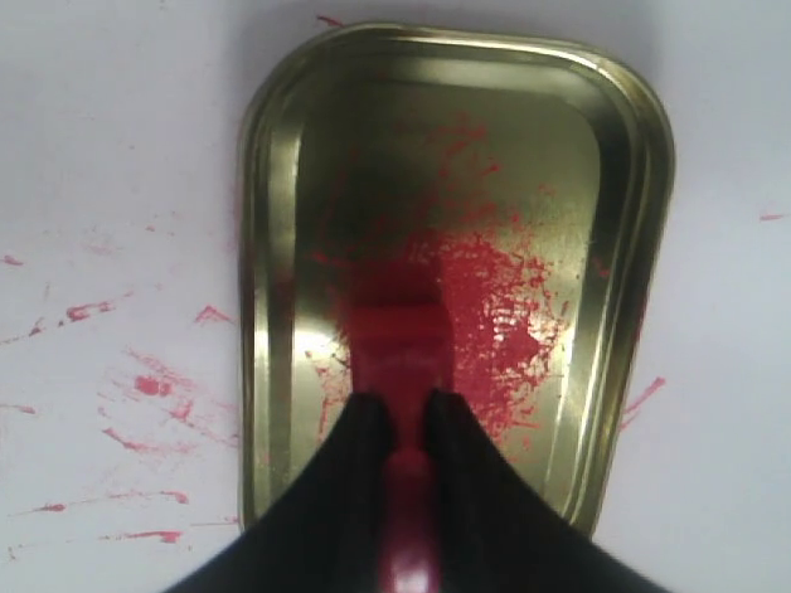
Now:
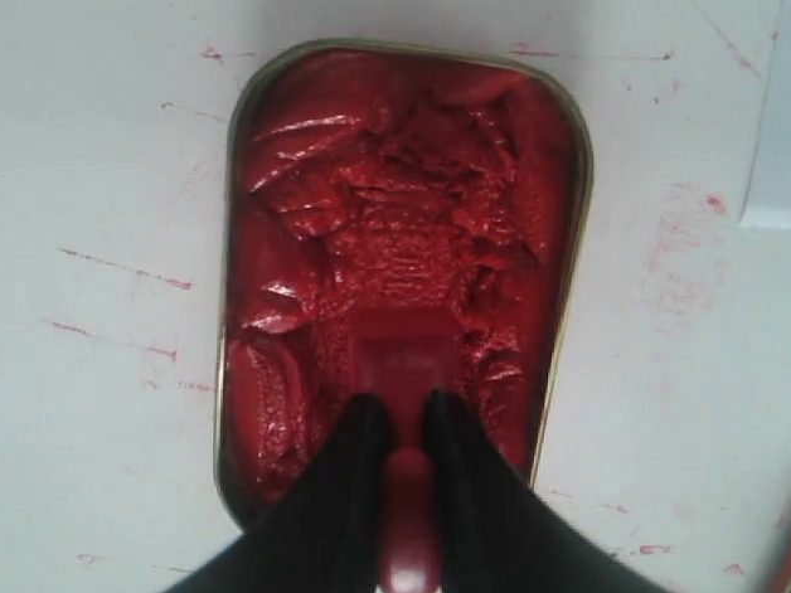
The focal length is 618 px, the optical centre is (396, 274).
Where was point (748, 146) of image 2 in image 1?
out of view
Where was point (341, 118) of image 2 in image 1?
out of view
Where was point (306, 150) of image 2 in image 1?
out of view
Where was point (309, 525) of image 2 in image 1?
on the gripper
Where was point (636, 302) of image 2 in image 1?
out of view
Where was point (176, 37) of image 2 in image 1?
out of view
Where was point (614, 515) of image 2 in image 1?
[22, 228]
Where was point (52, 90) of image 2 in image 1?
out of view
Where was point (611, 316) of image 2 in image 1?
out of view
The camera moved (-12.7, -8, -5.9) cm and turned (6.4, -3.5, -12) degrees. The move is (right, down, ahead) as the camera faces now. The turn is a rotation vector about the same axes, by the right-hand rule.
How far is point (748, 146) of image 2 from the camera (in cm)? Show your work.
Match in image 1: out of view, so can't triangulate
Depth ≈ 15.7 cm
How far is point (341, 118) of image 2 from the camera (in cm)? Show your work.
Match in image 1: out of view, so can't triangulate
Depth ≈ 14.4 cm
